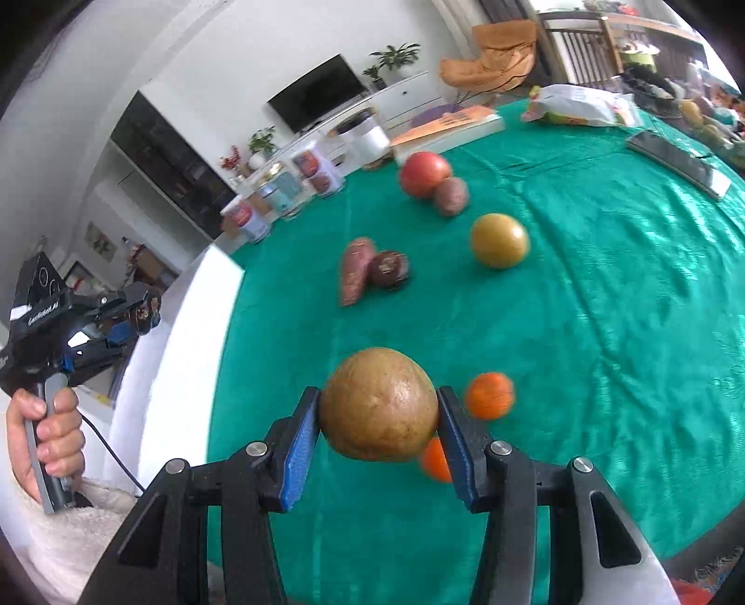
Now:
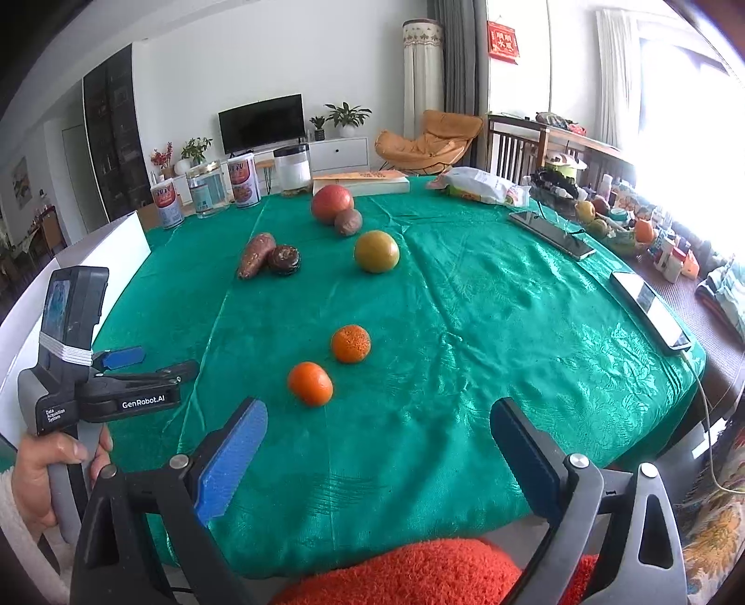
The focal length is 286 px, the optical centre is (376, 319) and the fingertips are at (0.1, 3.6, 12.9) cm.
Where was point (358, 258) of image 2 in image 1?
[477, 255]
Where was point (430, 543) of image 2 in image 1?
out of view
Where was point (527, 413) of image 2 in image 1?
[673, 469]
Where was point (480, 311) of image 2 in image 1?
[635, 314]
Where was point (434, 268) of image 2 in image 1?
[571, 248]
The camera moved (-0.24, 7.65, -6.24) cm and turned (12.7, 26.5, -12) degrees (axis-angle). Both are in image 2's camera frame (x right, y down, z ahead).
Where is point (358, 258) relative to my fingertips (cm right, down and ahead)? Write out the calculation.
In image 1: (477, 255)
Lens distortion: small
Without the rotation = (477, 255) rotated by (-12.7, -26.5, 12) degrees = (344, 329)
Disparity in y = 329 - 258 = 71 px
Pixels from centre = 329 - 319 = 10 px
Depth = (focal length × move down - pixels from centre × move ahead) / disparity = (286 × 7.65 - 10 × (-6.24)) / 71 = (2187.9 - (-62.4)) / 71 = 2250.3 / 71 = 31.7 cm
Right of the camera = (x - centre x) × depth / focal length = (358 - 376) × 31.7 / 286 = -2.0 cm
Down from the camera = (y - centre y) × depth / focal length = (258 - 319) × 31.7 / 286 = -6.8 cm
From the fingertips = (right, down, depth) - fingertips = (-2.0, -6.8, 31.7) - (0.1, 3.6, 12.9) = (-2.1, -10.4, 18.8) cm
Between the fingers? no
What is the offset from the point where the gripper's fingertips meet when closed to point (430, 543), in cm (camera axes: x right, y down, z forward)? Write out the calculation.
In image 1: out of view, so can't triangulate
Depth ≈ 12.0 cm
Right of the camera ≈ 2.9 cm
Down from the camera ≈ 12.4 cm
From the fingertips = (right, down, depth) - fingertips = (2.9, 12.4, 12.0) - (0.1, 3.6, 12.9) = (2.8, 8.8, -0.9) cm
Between the fingers? no
